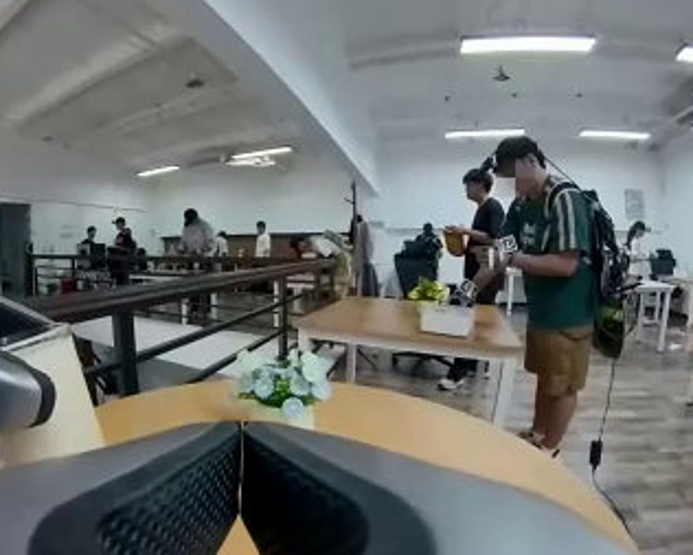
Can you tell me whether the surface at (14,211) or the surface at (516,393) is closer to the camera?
the surface at (516,393)
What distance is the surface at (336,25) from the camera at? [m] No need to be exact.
3.1 metres
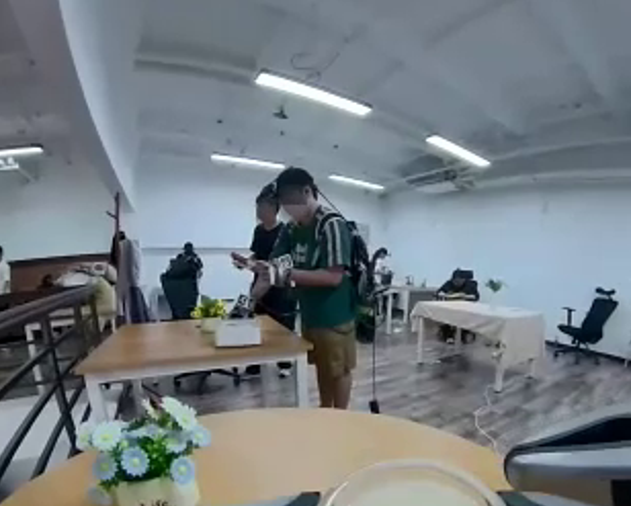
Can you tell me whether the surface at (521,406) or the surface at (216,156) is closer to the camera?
the surface at (521,406)
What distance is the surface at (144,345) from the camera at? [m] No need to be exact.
1.5 metres
